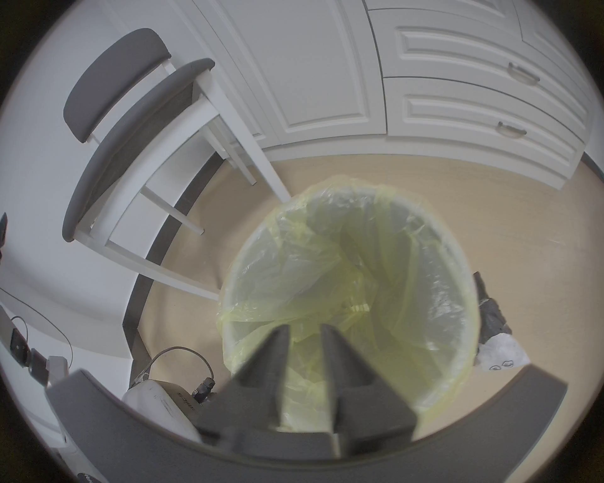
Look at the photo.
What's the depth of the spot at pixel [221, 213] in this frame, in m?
0.684 meters.

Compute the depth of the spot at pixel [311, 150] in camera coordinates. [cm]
60.5 centimeters.

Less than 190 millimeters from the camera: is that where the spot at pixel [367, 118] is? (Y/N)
N.

